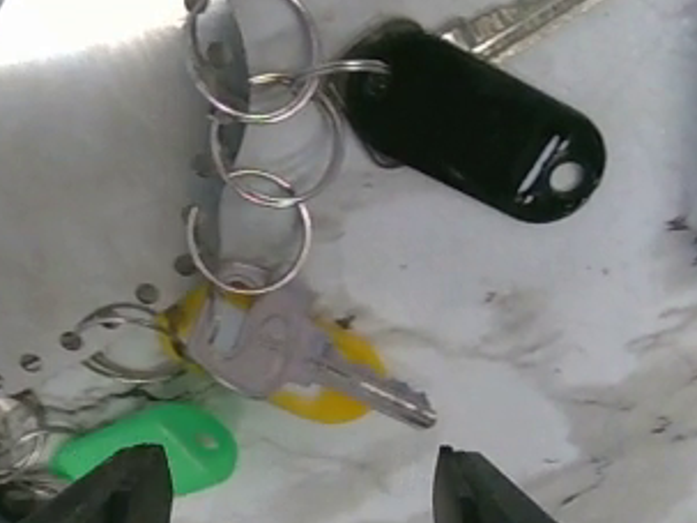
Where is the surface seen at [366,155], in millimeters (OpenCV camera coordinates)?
(3, -19, 168)

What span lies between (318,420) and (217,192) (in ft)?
0.175

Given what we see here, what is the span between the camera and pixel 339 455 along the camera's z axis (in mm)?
195

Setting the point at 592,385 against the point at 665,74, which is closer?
the point at 665,74

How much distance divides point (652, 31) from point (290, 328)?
85mm

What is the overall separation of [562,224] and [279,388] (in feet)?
0.206

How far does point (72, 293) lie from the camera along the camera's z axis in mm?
179

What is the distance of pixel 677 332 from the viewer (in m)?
0.183

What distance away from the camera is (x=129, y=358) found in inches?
7.28

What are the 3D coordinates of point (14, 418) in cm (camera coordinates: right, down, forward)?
(-7.2, 3.4, 19.1)

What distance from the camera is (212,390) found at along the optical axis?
0.190m

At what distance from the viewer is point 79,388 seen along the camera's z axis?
0.616ft

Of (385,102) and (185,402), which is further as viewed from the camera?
(185,402)

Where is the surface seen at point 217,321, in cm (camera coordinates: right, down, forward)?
(-2.6, 1.2, 17.9)

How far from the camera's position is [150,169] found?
0.168m

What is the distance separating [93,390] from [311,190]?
2.54 inches

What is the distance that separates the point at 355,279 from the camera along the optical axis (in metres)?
0.178

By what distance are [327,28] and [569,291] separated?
0.225ft

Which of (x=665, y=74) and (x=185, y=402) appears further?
(x=185, y=402)

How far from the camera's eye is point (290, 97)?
163mm
